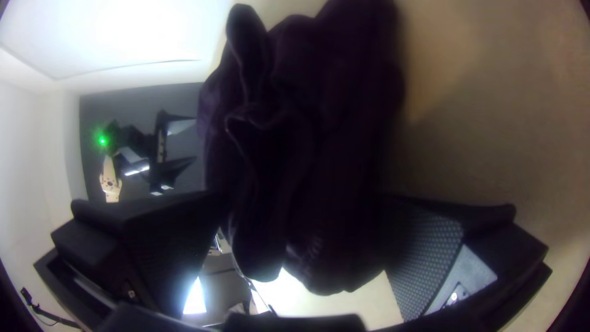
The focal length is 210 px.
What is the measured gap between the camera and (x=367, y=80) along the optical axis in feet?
0.309

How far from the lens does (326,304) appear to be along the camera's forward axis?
6.78 inches

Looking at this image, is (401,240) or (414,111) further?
(414,111)

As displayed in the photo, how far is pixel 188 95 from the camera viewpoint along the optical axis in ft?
5.566

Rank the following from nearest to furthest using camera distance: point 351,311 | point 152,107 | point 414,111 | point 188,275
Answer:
point 188,275 → point 414,111 → point 351,311 → point 152,107

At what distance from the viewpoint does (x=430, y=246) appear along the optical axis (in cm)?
5.0

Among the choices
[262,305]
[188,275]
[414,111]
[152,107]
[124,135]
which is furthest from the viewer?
[152,107]

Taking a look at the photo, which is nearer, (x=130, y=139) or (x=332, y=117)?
(x=332, y=117)

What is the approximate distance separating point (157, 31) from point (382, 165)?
107.3 cm

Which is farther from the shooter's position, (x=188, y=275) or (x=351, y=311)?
(x=351, y=311)

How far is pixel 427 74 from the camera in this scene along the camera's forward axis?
77mm

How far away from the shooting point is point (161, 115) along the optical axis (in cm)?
34.9

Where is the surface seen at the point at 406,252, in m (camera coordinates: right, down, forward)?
(0.040, 0.041, 0.061)

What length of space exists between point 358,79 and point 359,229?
71 mm

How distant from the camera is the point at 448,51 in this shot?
0.065 m

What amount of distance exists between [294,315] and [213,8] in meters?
0.971

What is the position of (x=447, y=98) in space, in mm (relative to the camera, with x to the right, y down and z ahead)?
(63, -18, 70)

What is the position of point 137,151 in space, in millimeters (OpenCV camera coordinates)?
(-279, 19, 298)

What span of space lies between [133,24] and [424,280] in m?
1.074

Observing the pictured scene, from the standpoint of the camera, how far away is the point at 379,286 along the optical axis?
0.110 m

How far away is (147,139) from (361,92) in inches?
15.00

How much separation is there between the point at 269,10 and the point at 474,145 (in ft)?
0.802

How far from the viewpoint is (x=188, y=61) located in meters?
1.191
